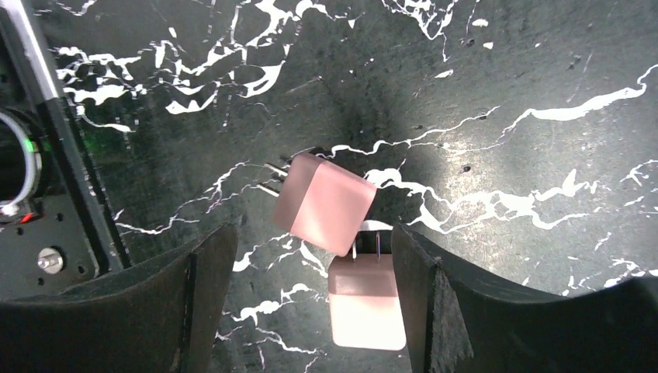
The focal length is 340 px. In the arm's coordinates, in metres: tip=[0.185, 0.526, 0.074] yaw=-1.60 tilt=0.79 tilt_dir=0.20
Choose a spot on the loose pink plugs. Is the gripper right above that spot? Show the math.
Loose pink plugs: pixel (324, 203)
Spot straight below the gripper: (322, 221)
Error right in the picture: about 0.001 m
Error up in the picture: about 0.008 m
Picture right, in the arm's axes = (cos(yaw), sin(yaw)) = (cos(-1.60), sin(-1.60)) = (-0.029, -1.000)
Picture up, in the arm's axes = (-sin(yaw), cos(yaw)) = (1.000, -0.029)
Move = error right * picture right + error up * picture up = 0.001 * (-0.029, -1.000) + 0.008 * (1.000, -0.029) = (0.008, -0.001) m
Goal = tip + move = (0.185, 0.526) + (0.008, -0.001) = (0.193, 0.525) m
Distance to move = sqrt(0.008^2 + (-0.001)^2) = 0.008 m
Lined up (within 0.02 m)? 0.008 < 0.02, so yes
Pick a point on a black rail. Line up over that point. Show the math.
Black rail: pixel (81, 185)
Spot straight below the gripper: (322, 221)
Error right in the picture: about -0.179 m
Error up in the picture: about 0.013 m
Picture right, in the arm's axes = (cos(yaw), sin(yaw)) = (cos(-1.60), sin(-1.60)) = (-0.029, -1.000)
Picture up, in the arm's axes = (-sin(yaw), cos(yaw)) = (1.000, -0.029)
Move = error right * picture right + error up * picture up = -0.179 * (-0.029, -1.000) + 0.013 * (1.000, -0.029) = (0.018, 0.179) m
Goal = tip + move = (0.185, 0.526) + (0.018, 0.179) = (0.203, 0.705) m
Distance to move = sqrt(0.018^2 + 0.179^2) = 0.180 m
Already lined up (within 0.02 m)? 0.180 >= 0.02, so no
